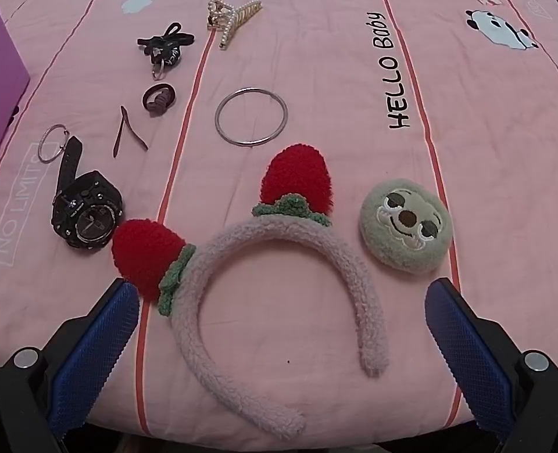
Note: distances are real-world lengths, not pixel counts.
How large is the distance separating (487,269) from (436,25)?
33.8 cm

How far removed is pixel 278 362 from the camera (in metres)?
0.251

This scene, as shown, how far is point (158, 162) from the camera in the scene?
32.5cm

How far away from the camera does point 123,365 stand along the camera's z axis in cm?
25.1

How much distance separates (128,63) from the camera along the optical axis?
15.43 inches

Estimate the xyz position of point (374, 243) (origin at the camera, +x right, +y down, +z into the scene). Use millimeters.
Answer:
(71, 13, 260)

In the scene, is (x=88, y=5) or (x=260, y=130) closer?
(x=260, y=130)

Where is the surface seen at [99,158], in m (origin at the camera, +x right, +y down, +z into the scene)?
(-0.186, -0.066, 0.331)

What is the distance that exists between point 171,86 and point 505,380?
384 millimetres

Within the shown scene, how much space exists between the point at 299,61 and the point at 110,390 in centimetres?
38.0

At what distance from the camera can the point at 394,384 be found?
24.0 cm

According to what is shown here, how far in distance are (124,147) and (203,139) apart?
86 mm

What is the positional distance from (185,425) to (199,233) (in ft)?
0.525

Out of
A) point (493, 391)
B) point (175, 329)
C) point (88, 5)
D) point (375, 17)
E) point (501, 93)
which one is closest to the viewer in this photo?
point (493, 391)

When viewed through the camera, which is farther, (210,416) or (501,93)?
(501,93)

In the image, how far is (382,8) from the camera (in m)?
0.415

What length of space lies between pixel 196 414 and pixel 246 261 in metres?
0.129

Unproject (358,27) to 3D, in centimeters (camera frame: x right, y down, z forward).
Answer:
(10.2, -25.1, 39.5)

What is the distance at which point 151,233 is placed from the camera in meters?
0.259

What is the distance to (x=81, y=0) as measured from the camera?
49.2 cm

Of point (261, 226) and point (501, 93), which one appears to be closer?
point (261, 226)

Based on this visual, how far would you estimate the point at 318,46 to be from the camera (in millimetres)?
382

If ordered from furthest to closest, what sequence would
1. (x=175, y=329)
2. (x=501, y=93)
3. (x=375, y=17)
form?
(x=375, y=17), (x=501, y=93), (x=175, y=329)
